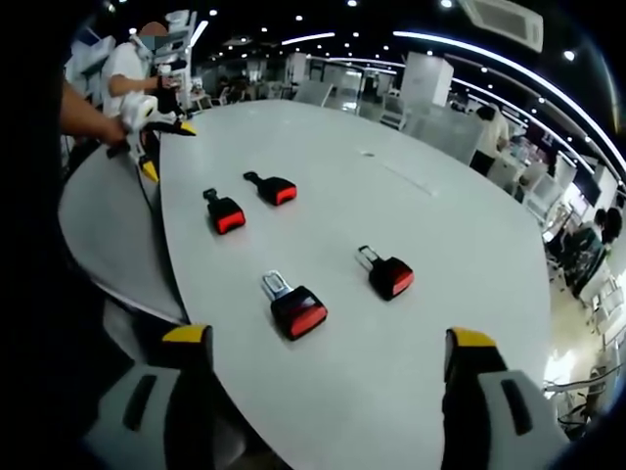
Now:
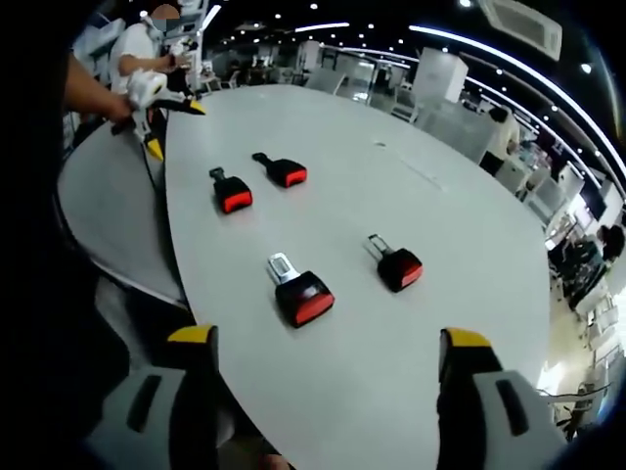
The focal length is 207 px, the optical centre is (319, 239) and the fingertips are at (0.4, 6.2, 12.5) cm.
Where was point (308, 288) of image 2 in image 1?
[302, 302]
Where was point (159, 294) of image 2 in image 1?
[162, 314]
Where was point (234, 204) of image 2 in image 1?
[227, 224]
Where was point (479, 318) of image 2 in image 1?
[476, 318]
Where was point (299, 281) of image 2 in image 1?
[293, 296]
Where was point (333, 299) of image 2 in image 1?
[326, 311]
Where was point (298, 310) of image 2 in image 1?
[293, 324]
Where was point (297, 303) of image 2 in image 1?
[292, 317]
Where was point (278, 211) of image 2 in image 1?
[270, 229]
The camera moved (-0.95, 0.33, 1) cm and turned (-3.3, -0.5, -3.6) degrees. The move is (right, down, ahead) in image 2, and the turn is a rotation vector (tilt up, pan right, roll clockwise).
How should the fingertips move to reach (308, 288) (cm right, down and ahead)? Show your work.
Same point in image 1: (302, 302)
Lens distortion: small
With the camera's turn undone = (302, 302) rotated by (3.3, 0.5, 3.6) degrees = (301, 288)
Parallax in x = 301 − 308 = -7 px, too small to triangulate
Depth ≈ 20.4 cm
Right of the camera = (x − centre x) × depth ÷ focal length = (308 − 319) × 20.4 ÷ 207 = -1.1 cm
Down from the camera = (y − centre y) × depth ÷ focal length = (288 − 239) × 20.4 ÷ 207 = 4.8 cm
From the fingertips = (right, down, depth) − fingertips = (-1.1, 4.8, 20.4) − (0.4, 6.2, 12.5) = (-1.5, -1.4, 7.9) cm
Between the fingers? no
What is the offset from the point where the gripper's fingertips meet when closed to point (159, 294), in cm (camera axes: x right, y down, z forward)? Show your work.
Same point in image 1: (162, 314)
Lens distortion: too large to triangulate
Depth ≈ 17.3 cm
Right of the camera ≈ -17.7 cm
Down from the camera ≈ 6.1 cm
From the fingertips = (right, down, depth) − fingertips = (-17.7, 6.1, 17.3) − (0.4, 6.2, 12.5) = (-18.1, -0.1, 4.8) cm
Between the fingers? no
